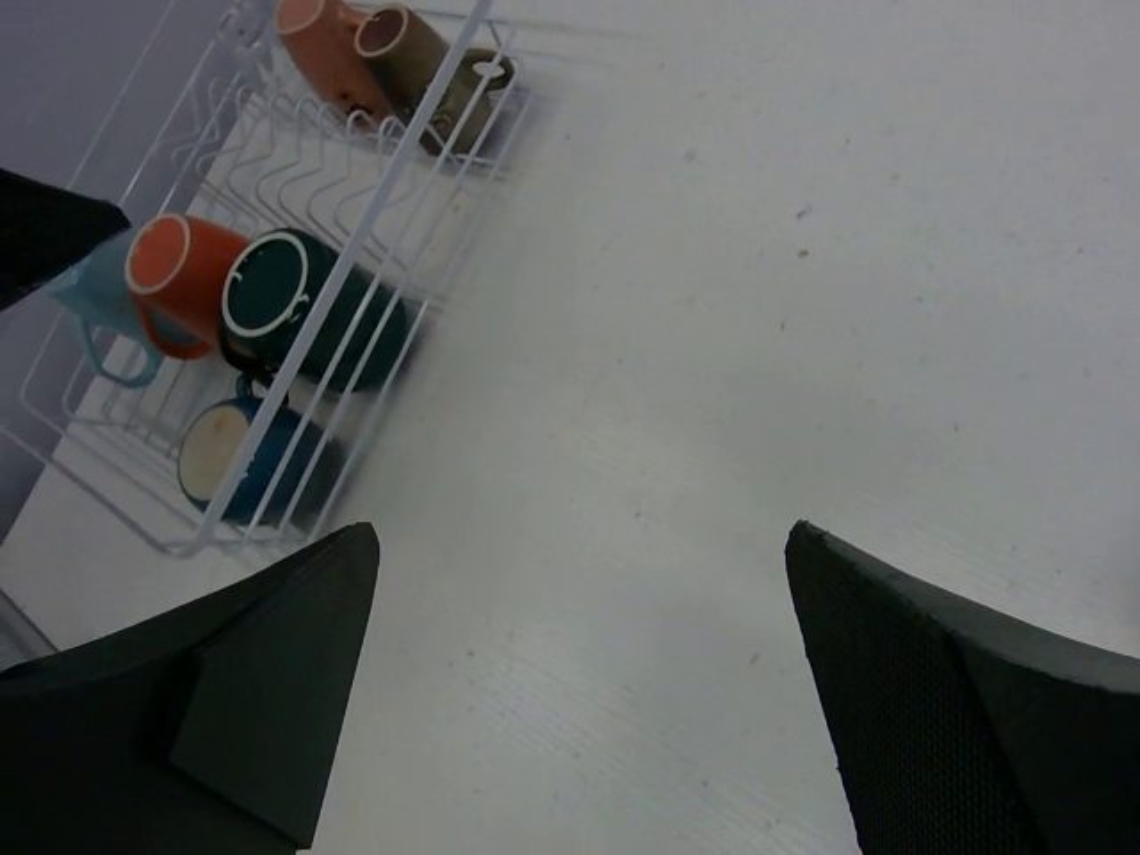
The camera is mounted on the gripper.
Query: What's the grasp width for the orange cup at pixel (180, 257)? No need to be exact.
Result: Around 6 cm.
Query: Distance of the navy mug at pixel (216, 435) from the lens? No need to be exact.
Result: Around 44 cm.
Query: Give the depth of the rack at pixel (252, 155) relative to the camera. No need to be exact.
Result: Around 64 cm.
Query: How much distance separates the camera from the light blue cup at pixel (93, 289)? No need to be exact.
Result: Around 47 cm.
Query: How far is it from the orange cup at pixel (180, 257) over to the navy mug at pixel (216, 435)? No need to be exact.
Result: Around 11 cm.
